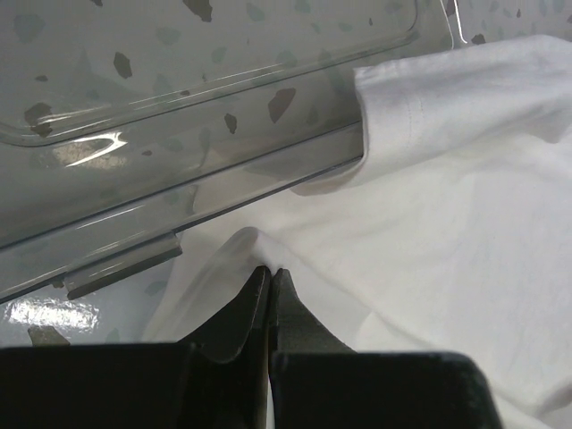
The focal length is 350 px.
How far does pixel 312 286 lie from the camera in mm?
231

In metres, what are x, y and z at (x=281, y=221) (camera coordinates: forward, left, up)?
(0.225, 0.007, -0.002)

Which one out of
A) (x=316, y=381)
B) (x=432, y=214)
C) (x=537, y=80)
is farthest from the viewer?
(x=432, y=214)

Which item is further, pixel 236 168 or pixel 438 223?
pixel 438 223

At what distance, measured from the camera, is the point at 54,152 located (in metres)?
0.177

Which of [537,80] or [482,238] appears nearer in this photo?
[537,80]

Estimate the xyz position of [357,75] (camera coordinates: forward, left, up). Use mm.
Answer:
(200, -38, 82)

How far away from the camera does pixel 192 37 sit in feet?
0.660

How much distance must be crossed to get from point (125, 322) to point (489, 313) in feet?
0.948

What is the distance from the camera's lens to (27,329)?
17.4 cm

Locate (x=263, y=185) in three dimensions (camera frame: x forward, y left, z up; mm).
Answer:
(126, 10, 12)

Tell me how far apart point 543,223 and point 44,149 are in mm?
400

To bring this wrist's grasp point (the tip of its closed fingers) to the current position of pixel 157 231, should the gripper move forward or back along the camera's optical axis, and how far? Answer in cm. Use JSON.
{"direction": "back", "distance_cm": 3.8}

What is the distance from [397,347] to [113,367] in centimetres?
26.6

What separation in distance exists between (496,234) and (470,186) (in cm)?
5.3

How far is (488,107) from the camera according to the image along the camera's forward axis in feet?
0.511

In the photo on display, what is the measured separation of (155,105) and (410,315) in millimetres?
231

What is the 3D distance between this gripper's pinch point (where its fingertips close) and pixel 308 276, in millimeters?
86

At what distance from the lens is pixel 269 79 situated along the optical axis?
0.220 m

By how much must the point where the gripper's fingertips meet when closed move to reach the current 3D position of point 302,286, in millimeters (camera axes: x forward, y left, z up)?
(79, -15, -21)

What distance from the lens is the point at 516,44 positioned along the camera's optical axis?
185 mm

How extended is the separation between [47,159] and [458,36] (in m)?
0.306

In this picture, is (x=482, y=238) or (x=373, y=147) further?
(x=482, y=238)

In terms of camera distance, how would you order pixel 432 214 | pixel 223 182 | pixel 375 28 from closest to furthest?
pixel 223 182
pixel 375 28
pixel 432 214

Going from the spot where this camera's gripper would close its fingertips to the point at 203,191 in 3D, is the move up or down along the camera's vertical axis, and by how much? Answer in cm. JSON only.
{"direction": "up", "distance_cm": 3.3}

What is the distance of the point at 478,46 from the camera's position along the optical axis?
191 millimetres

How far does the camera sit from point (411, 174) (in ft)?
0.872
